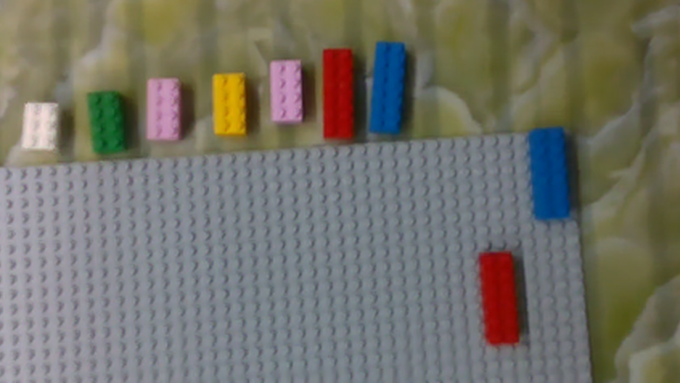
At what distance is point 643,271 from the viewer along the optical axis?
396 millimetres

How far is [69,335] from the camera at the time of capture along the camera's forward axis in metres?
0.380

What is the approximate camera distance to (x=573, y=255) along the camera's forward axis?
393 millimetres

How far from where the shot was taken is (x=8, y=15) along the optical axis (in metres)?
0.396

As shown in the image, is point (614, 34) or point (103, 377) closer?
point (103, 377)

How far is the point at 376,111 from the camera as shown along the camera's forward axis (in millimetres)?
391

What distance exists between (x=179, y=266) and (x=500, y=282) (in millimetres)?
171

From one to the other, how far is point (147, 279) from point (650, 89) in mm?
292

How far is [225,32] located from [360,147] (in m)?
0.097

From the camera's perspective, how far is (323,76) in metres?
0.391

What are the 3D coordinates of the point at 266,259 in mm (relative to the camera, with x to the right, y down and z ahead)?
(-40, 37, 387)

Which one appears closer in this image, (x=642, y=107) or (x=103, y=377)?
(x=103, y=377)

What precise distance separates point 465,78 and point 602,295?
13.9cm

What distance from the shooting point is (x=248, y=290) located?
0.385 metres

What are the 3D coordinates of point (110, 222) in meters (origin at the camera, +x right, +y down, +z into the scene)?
(-0.123, 0.017, 0.387)

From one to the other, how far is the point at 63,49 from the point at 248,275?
0.521ft

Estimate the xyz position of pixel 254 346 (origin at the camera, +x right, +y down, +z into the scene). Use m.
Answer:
(-0.045, 0.083, 0.384)

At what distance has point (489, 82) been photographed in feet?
1.320

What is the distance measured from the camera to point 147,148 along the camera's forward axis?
393mm

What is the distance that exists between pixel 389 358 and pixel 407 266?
5.0 centimetres
